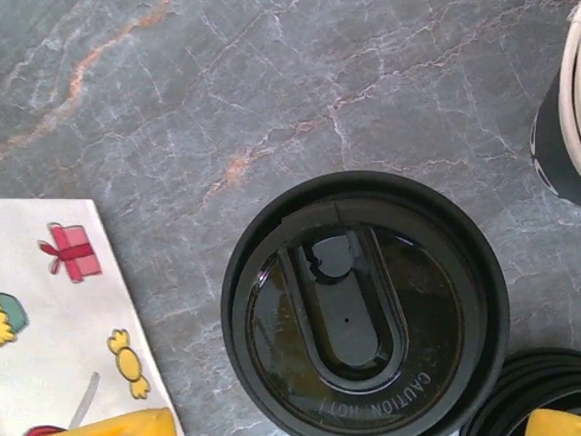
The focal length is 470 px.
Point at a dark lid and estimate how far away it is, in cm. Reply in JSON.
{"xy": [364, 318], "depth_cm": 12.8}
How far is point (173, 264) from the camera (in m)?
0.272
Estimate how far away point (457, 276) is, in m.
0.125
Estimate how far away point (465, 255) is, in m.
0.129
